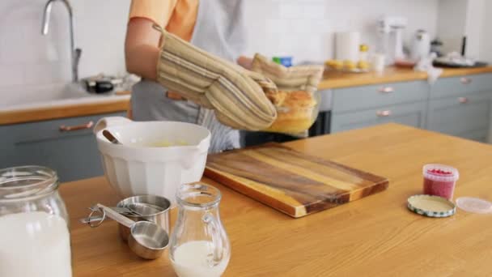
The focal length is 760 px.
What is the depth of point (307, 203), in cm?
148.1
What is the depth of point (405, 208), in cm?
151.4
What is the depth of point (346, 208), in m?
1.516
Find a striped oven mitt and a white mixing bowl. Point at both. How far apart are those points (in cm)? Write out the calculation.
Striped oven mitt: at (216, 83), depth: about 158.5 cm
White mixing bowl: at (150, 158), depth: about 135.7 cm
Difference in the image plane: about 18.4 cm
Depth difference = 158.5 - 135.7 = 22.8 cm
Straight-line distance = sqrt(difference in the image plane^2 + depth difference^2) = sqrt(18.4^2 + 22.8^2) = 29.3 cm
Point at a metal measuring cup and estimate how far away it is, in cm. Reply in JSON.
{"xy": [141, 235], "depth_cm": 129.2}
